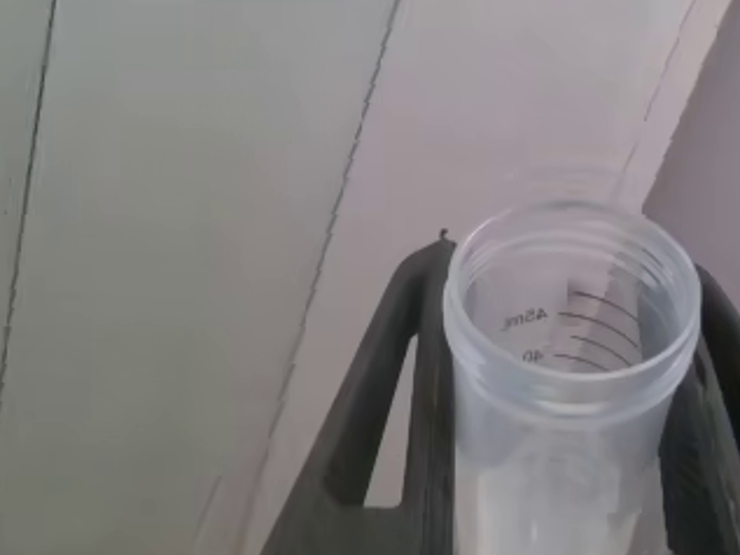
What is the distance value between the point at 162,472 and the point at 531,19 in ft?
2.763

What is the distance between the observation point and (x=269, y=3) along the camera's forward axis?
94.9cm

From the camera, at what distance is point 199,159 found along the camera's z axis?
102.3 cm

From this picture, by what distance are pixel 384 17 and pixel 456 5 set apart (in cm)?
11.2

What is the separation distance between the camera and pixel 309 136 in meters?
0.992

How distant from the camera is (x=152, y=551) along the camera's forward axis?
124.3cm

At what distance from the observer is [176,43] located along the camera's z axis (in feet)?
3.214

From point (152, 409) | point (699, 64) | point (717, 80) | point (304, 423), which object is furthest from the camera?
point (152, 409)

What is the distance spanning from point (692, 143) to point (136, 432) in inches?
34.55

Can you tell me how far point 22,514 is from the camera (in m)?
1.256

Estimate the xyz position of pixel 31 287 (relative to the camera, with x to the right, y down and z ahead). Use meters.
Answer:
(-0.457, 0.016, 1.119)

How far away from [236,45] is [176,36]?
7.4 centimetres

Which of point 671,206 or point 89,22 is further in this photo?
point 89,22

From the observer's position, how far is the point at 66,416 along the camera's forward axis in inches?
46.53

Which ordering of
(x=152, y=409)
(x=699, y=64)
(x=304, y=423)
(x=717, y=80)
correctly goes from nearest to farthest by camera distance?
(x=699, y=64), (x=717, y=80), (x=304, y=423), (x=152, y=409)

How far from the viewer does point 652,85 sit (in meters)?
0.668

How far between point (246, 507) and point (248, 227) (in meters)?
0.443

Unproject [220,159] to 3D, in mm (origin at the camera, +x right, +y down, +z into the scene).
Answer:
(-186, -150, 1019)

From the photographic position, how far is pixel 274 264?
1054 millimetres

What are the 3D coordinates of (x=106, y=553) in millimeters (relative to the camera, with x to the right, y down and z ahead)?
(-413, 441, 1260)

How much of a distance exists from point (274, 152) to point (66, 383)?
18.53 inches

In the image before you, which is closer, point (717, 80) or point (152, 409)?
point (717, 80)

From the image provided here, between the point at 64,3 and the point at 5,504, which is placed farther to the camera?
the point at 5,504
